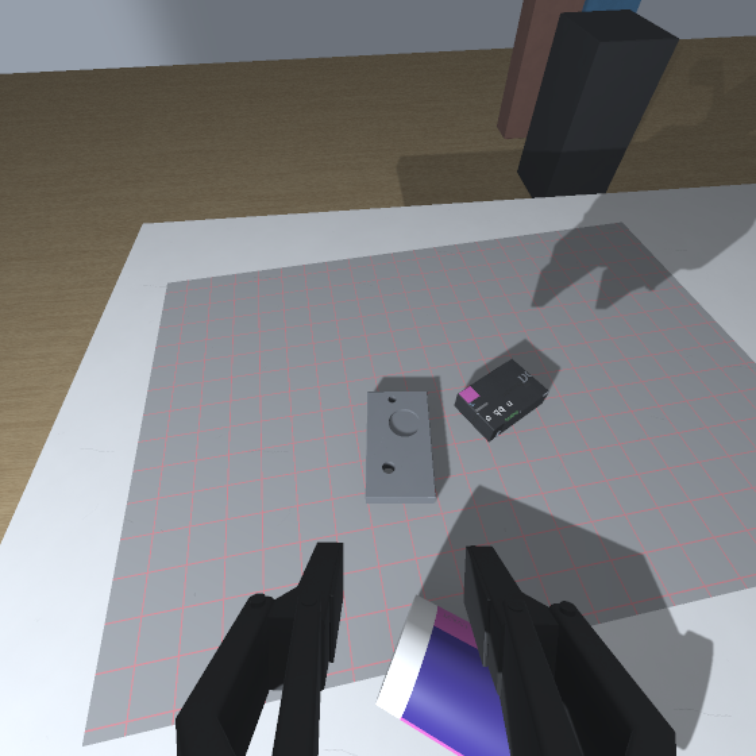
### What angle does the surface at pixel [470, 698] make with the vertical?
81 degrees

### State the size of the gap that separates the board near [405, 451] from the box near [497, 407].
2.7 cm

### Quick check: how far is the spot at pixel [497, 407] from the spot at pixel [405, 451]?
9.3 cm

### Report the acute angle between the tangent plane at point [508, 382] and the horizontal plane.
0 degrees

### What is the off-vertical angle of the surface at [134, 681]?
90 degrees

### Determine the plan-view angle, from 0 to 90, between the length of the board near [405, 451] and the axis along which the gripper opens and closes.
89 degrees

